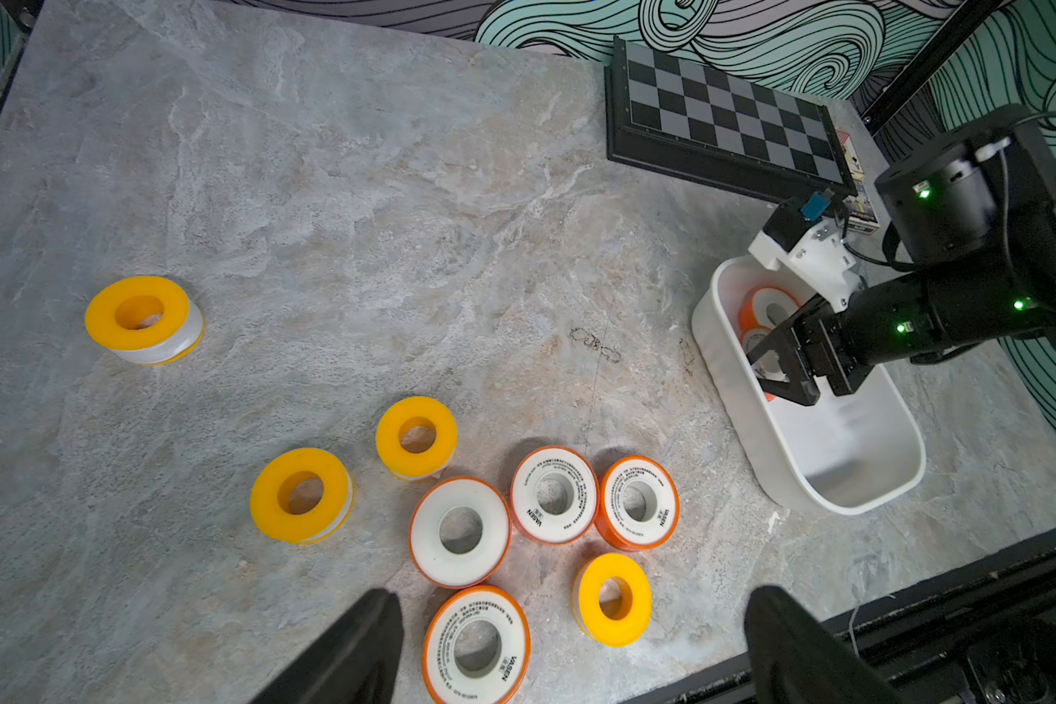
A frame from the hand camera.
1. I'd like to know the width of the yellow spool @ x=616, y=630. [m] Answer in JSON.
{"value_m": 0.061}
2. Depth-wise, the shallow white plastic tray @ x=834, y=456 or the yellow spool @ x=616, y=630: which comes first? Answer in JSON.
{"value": "yellow spool"}
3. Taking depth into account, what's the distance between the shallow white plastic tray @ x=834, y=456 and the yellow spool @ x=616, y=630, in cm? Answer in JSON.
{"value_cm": 28.8}
